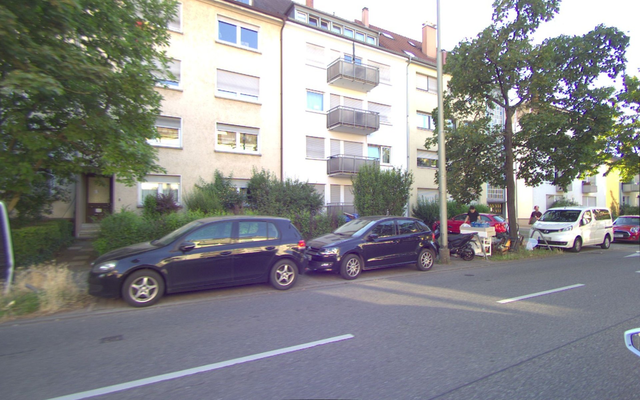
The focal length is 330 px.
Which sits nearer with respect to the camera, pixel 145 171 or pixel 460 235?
pixel 145 171

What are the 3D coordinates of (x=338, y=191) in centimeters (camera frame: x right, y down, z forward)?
(101, -69, 2084)

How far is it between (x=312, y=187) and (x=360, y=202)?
4.00 m

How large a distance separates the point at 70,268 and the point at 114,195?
710cm

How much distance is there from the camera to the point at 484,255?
1108cm

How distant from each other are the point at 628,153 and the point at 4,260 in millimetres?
28290

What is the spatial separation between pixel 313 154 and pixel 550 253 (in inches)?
503

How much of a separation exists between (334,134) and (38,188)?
582 inches

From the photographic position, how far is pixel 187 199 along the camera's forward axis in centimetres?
1494

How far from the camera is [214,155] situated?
17.0m

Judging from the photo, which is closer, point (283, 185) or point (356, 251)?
point (356, 251)

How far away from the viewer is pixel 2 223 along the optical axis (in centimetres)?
560

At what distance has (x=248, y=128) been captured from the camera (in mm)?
17979

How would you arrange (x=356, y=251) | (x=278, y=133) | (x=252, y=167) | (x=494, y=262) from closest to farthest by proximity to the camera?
(x=356, y=251), (x=494, y=262), (x=252, y=167), (x=278, y=133)

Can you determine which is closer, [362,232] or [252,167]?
[362,232]

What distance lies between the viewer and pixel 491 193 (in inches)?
1128

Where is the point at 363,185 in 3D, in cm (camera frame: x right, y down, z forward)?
(164, -65, 1312)

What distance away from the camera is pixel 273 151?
18.6m

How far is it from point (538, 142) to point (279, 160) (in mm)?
12332

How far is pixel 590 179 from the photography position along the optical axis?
39928mm

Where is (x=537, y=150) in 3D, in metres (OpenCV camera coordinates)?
(10.45, -2.43, 15.99)

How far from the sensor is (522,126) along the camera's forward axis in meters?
10.6

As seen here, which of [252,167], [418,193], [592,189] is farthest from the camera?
[592,189]
